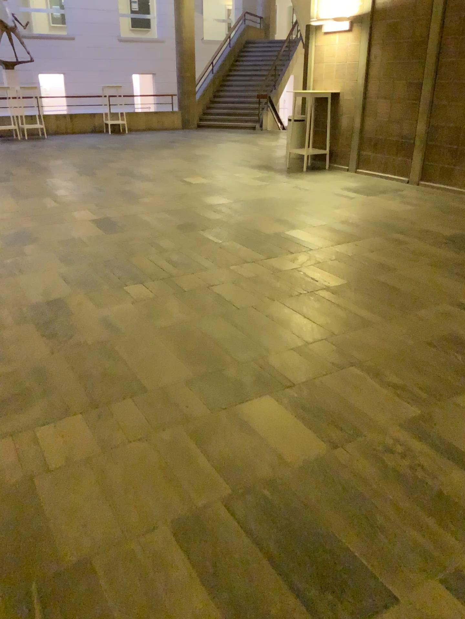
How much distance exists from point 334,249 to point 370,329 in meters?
1.57

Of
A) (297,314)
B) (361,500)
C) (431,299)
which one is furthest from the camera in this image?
(431,299)

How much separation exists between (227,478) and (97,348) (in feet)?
4.03

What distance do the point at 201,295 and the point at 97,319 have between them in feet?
2.38

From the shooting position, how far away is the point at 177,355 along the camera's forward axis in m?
2.74

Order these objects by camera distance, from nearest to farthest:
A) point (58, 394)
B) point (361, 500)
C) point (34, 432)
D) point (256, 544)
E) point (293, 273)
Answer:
point (256, 544)
point (361, 500)
point (34, 432)
point (58, 394)
point (293, 273)

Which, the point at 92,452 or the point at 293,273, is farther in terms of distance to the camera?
the point at 293,273

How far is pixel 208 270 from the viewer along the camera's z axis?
3.94 meters

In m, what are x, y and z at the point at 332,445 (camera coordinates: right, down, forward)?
(0.40, 0.57, 2.07)

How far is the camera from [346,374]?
257 centimetres

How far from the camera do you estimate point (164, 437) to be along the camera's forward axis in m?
2.11

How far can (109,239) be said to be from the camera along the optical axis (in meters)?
4.68

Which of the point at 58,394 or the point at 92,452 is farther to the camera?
the point at 58,394

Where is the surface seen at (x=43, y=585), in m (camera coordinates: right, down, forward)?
(-0.54, 0.82, 1.49)

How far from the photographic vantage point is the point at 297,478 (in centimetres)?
189

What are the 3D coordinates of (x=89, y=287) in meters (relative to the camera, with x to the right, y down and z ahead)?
(-1.00, -0.11, 3.61)

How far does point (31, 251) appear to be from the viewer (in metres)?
4.36

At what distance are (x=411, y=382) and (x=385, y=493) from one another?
0.81 metres

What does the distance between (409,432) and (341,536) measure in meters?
0.66

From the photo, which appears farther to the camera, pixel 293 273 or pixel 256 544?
pixel 293 273

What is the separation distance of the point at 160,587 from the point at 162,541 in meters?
0.16

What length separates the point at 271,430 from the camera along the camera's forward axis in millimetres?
2156

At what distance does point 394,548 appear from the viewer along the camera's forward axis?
1607 mm
